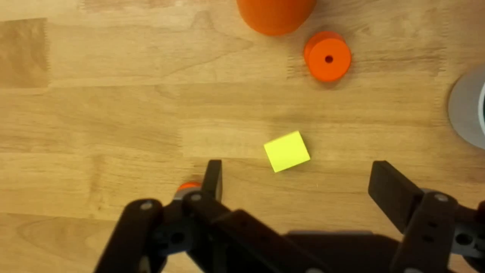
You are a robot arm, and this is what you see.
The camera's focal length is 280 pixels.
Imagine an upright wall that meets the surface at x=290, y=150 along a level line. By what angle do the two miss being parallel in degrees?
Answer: Approx. 89 deg
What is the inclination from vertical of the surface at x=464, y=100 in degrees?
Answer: Approx. 13 deg
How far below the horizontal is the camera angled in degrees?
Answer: Approx. 78 deg
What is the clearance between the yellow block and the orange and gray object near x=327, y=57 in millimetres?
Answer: Approx. 48 mm
